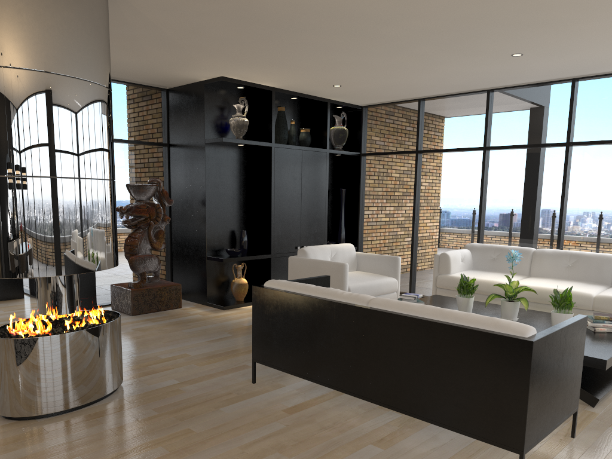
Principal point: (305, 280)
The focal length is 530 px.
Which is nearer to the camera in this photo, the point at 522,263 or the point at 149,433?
the point at 149,433

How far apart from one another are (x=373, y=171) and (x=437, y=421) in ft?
18.3

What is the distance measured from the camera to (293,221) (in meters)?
7.12

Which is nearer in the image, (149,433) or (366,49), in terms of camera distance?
(149,433)

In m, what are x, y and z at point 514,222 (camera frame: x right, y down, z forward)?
(2.58, -0.71, 6.50)

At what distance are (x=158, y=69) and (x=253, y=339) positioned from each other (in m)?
3.52

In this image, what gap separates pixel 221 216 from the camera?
21.9 feet

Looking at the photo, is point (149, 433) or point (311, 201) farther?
point (311, 201)

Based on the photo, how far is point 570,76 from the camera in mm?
5858

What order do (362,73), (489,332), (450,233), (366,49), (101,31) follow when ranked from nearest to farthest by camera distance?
(489,332) < (101,31) < (366,49) < (362,73) < (450,233)

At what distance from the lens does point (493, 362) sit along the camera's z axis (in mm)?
2616

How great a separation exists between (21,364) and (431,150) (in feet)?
18.7

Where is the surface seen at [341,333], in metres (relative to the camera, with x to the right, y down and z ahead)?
(0.22, 0.34, 3.30)

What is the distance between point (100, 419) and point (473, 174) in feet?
17.7

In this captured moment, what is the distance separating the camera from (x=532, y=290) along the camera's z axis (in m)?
4.52

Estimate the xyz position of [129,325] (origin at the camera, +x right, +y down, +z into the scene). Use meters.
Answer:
(-1.88, 0.49, 5.65)

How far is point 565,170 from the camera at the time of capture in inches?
236

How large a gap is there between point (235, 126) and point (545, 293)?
399cm

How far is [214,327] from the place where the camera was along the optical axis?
561cm

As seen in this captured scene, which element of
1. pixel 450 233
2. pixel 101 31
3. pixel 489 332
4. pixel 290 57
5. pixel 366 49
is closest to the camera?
pixel 489 332

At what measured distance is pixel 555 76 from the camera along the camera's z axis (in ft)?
19.0

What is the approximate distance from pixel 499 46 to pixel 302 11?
191cm

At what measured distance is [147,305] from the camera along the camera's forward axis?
6196 mm
